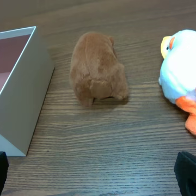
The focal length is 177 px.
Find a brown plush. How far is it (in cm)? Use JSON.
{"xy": [97, 67], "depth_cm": 23.1}
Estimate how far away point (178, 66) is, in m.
0.219
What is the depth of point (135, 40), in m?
0.370
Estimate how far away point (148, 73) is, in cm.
30.1
